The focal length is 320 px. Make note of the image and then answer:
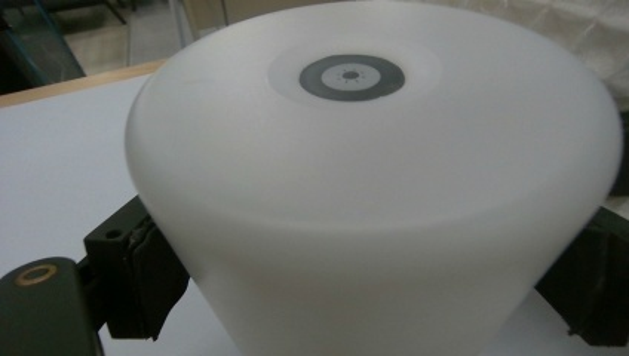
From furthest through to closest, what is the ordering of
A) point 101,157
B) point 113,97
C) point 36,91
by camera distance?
point 36,91 > point 113,97 > point 101,157

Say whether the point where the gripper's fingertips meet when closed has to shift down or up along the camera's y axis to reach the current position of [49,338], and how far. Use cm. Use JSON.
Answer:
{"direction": "down", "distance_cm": 1.8}

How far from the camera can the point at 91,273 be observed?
71 mm

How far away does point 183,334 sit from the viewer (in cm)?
14.6

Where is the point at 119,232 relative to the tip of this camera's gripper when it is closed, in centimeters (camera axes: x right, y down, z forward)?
(-5.3, 0.4, -4.3)

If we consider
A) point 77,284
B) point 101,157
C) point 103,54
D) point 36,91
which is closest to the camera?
point 77,284

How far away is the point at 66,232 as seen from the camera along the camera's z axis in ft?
0.640

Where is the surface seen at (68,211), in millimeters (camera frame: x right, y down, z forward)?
(-160, 22, 208)

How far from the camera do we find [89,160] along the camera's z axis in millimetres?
244

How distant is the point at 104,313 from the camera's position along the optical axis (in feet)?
0.239

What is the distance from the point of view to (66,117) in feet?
0.960

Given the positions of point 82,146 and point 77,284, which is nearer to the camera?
point 77,284

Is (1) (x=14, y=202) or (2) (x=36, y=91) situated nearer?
(1) (x=14, y=202)

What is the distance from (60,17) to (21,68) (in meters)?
2.541

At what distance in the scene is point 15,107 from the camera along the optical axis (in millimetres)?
315

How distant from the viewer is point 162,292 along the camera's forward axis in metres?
0.079

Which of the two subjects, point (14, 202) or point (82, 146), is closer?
point (14, 202)

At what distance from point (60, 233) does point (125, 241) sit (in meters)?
0.172

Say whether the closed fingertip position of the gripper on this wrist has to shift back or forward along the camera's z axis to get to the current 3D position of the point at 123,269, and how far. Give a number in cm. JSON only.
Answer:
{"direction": "back", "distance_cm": 4.5}

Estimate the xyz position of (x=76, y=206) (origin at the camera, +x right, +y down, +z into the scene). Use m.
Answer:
(-0.157, 0.019, 0.210)

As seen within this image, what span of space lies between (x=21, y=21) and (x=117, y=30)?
4.847 feet

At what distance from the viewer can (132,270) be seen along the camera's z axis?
7.0cm

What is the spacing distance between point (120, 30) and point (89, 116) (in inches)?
113.26

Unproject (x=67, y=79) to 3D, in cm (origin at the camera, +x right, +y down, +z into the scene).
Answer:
(-115.5, -46.3, 149.4)

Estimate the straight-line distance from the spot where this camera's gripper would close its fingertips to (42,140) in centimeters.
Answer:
28.8

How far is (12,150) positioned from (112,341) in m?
0.216

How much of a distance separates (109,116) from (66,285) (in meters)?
0.279
